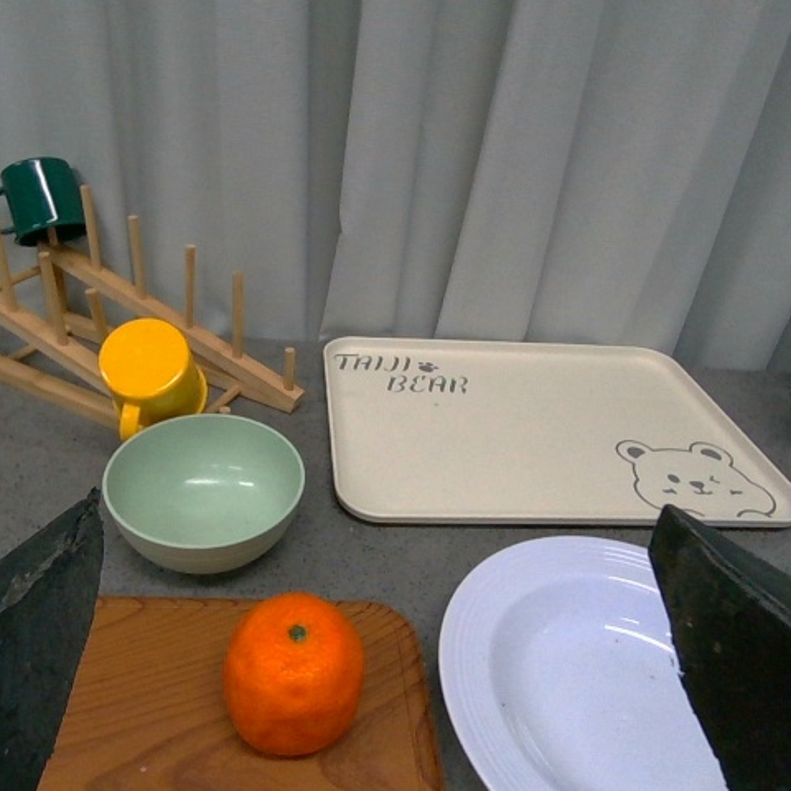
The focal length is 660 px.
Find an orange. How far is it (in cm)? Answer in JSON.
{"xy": [294, 673], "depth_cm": 30.4}
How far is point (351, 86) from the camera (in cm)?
59.7
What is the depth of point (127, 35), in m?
0.584
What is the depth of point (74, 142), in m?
0.633
